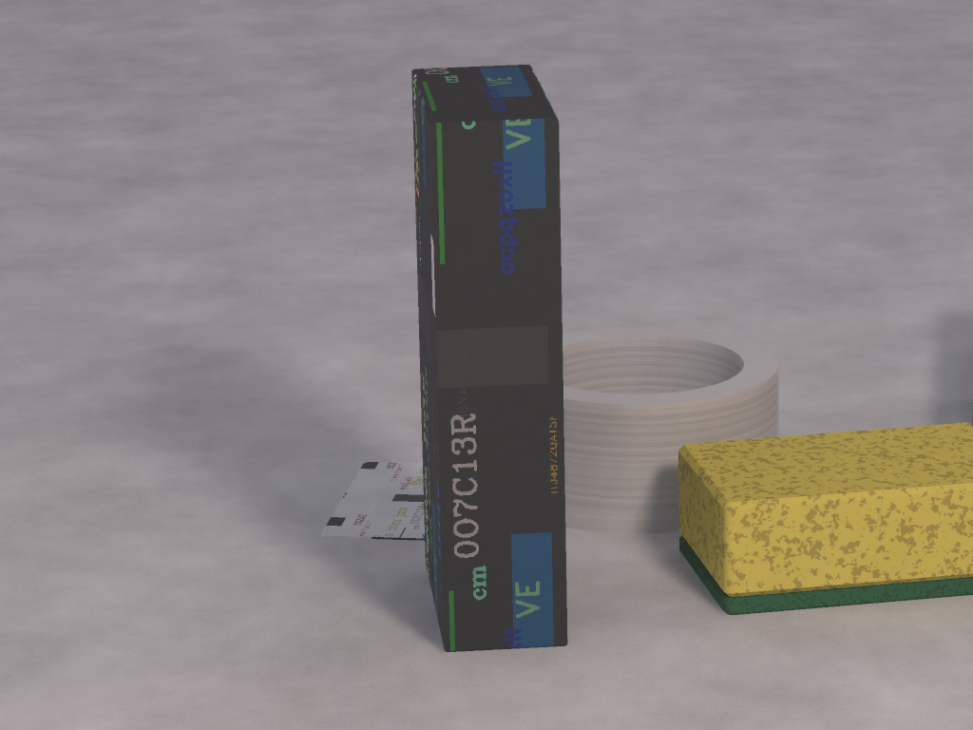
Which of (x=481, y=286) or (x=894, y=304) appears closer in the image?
(x=481, y=286)

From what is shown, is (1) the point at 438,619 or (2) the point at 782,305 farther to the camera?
(2) the point at 782,305

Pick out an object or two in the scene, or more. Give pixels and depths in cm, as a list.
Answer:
- box (490,355): 112.2 cm

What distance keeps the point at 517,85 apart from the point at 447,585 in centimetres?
16.4

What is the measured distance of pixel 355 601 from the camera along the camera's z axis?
1198 millimetres

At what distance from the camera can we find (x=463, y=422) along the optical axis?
3.698 feet

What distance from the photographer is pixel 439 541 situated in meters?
1.148

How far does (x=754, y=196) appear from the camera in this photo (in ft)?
5.715

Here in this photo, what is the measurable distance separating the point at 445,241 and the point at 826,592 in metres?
0.183

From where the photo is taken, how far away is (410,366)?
1.468 meters

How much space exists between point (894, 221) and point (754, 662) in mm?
585

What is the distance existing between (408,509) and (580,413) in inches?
3.12

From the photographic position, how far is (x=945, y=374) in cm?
143.9

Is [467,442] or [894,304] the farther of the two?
[894,304]

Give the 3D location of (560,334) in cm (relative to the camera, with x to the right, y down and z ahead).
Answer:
(2.3, -1.0, 112.2)

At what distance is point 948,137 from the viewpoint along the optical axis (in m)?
1.858

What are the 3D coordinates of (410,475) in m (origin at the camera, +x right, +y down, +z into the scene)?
(-0.029, 0.041, 1.325)

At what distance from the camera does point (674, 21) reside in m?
2.185
